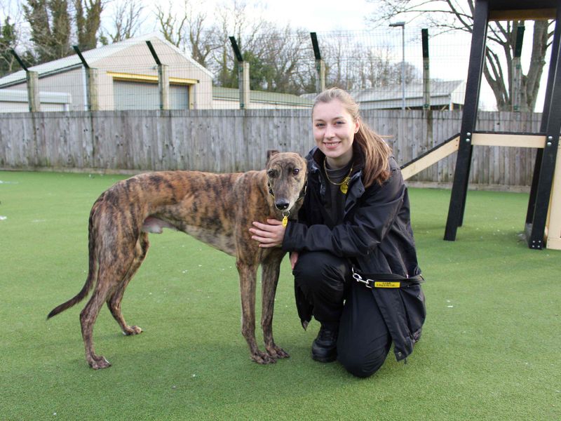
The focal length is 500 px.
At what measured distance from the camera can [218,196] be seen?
3.04 metres

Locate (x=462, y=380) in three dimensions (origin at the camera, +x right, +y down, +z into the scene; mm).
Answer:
(919, 858, 2521)

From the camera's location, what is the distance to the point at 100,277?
2771 mm

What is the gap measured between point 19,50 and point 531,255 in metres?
27.3

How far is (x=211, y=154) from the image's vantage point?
11.7 meters

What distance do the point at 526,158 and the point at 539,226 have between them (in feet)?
15.1

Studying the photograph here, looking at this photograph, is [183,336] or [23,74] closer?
[183,336]

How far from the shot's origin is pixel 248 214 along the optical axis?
9.21ft

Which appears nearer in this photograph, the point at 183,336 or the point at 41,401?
the point at 41,401

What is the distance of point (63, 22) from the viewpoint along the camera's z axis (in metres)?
27.8

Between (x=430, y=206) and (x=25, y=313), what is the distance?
6.08 meters

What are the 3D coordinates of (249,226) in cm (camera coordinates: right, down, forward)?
(-17, 9, 278)

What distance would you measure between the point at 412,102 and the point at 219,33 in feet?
68.7

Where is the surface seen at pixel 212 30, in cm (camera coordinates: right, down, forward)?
(-404, -1075, 2984)

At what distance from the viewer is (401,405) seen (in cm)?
228

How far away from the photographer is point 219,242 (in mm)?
3121

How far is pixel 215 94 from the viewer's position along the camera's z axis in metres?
19.4

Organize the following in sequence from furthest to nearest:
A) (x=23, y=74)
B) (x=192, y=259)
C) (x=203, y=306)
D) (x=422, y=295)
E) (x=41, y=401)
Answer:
(x=23, y=74) → (x=192, y=259) → (x=203, y=306) → (x=422, y=295) → (x=41, y=401)

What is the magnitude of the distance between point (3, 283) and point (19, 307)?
0.70m

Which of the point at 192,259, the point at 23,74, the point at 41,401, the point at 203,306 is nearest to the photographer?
the point at 41,401

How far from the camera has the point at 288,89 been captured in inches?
681

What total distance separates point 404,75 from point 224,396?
30.2 ft

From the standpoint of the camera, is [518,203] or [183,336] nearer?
[183,336]
